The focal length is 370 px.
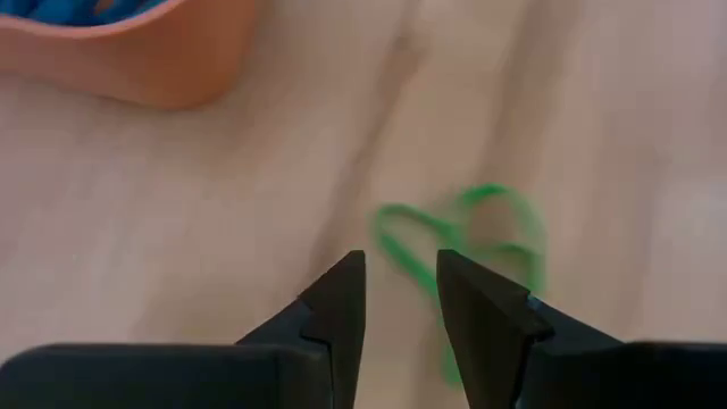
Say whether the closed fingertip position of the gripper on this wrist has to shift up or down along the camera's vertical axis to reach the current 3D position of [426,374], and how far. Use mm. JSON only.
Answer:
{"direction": "down", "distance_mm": 40}

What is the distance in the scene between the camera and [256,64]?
0.141m

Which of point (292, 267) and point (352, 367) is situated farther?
point (292, 267)

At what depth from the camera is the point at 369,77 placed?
0.146 meters

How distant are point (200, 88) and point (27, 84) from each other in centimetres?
6.8

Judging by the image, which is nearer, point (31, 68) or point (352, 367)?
point (352, 367)

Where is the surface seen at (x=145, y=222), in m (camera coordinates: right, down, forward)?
(-0.077, 0.005, 0.127)

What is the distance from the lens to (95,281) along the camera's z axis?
12.2 cm

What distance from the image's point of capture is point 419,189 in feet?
0.462

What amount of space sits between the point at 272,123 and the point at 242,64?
26 millimetres

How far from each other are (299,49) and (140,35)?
7.4cm

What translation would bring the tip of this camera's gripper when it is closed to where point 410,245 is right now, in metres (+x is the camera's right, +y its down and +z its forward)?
(0.006, -0.005, 0.027)

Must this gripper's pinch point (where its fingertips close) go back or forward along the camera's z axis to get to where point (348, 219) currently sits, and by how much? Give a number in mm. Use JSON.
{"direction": "forward", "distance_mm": 26}

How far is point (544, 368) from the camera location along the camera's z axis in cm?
5.3

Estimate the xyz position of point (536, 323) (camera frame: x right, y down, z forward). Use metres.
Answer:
(0.030, 0.020, 0.064)

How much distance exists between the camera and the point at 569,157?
0.151 m

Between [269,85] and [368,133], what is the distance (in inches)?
1.65

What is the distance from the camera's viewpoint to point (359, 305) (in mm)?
87

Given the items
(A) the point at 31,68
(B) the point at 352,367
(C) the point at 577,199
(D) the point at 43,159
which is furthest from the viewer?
(C) the point at 577,199

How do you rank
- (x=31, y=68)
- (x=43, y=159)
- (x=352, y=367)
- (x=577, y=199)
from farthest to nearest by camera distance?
1. (x=577, y=199)
2. (x=43, y=159)
3. (x=31, y=68)
4. (x=352, y=367)

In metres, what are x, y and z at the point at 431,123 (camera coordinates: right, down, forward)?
(0.026, -0.034, 0.146)

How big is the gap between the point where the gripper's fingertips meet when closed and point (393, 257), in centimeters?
2.6

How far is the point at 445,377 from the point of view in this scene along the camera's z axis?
0.131 meters

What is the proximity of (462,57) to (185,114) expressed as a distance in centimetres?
11.2

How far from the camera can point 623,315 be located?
0.142 m

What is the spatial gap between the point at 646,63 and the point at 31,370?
0.219 meters
